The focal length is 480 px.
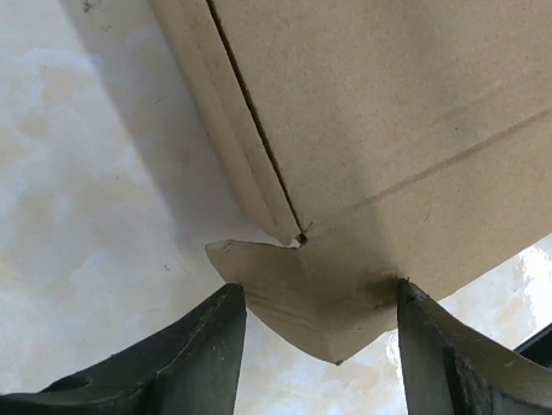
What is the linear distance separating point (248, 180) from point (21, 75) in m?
0.074

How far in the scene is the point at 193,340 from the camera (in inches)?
3.85

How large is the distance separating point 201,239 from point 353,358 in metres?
0.081

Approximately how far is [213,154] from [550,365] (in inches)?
7.78

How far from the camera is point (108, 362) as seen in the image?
0.089m

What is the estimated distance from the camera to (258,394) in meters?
0.182

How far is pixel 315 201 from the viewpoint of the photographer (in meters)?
0.120

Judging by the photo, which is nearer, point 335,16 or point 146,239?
point 335,16

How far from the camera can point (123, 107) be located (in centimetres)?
15.2

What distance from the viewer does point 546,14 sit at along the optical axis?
0.434 ft

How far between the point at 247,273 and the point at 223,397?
4.4cm

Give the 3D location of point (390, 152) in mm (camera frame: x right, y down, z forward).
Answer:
(30, -14, 124)

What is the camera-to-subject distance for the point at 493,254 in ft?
0.495

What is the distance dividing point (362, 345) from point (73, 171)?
104 millimetres

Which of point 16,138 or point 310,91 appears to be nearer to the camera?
point 310,91

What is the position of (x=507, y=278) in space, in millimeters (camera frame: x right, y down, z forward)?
(106, 33, 211)

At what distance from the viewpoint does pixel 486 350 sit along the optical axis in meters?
0.087

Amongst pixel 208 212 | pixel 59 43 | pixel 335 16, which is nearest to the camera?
pixel 335 16

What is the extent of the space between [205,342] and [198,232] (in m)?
0.069

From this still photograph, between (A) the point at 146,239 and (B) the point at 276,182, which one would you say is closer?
(B) the point at 276,182

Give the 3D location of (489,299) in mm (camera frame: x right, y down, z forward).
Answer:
(97, 42, 209)

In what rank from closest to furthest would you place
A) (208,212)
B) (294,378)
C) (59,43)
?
(59,43) < (208,212) < (294,378)

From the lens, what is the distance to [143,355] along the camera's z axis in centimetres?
9.1
